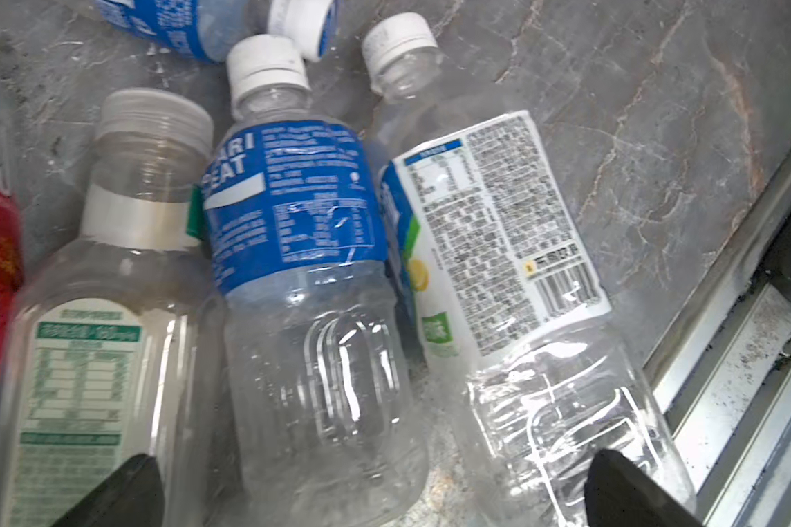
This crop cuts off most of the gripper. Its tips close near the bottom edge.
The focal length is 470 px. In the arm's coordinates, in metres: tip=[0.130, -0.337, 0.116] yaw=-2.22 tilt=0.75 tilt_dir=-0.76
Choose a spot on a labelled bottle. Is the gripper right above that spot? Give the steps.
Labelled bottle: pixel (332, 451)
Spot straight below the gripper: (356, 447)
Error right in the picture: about -0.008 m
Error up in the picture: about -0.001 m
Picture right, in the arm's axes = (cos(yaw), sin(yaw)) = (cos(-2.22), sin(-2.22)) = (-0.605, -0.797)
Picture up, in the arm's axes = (-sin(yaw), cos(yaw)) = (0.797, -0.605)
Move = error right * picture right + error up * picture up = -0.008 * (-0.605, -0.797) + (-0.001) * (0.797, -0.605) = (0.004, 0.007) m
Goal = tip + move = (0.130, -0.337) + (0.004, 0.007) = (0.134, -0.330) m
Distance to move = sqrt(0.004^2 + 0.007^2) = 0.008 m
Lined up (within 0.02 m)? 0.008 < 0.02, so yes
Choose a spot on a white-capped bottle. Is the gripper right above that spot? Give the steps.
White-capped bottle: pixel (116, 335)
Spot straight below the gripper: (356, 447)
Error right in the picture: about -0.072 m
Error up in the picture: about 0.031 m
Picture right, in the arm's axes = (cos(yaw), sin(yaw)) = (cos(-2.22), sin(-2.22)) = (-0.605, -0.797)
Picture up, in the arm's axes = (-sin(yaw), cos(yaw)) = (0.797, -0.605)
Move = error right * picture right + error up * picture up = -0.072 * (-0.605, -0.797) + 0.031 * (0.797, -0.605) = (0.068, 0.039) m
Goal = tip + move = (0.130, -0.337) + (0.068, 0.039) = (0.198, -0.298) m
Distance to move = sqrt(0.068^2 + 0.039^2) = 0.078 m
Lined up (within 0.02 m)? 0.078 >= 0.02, so no
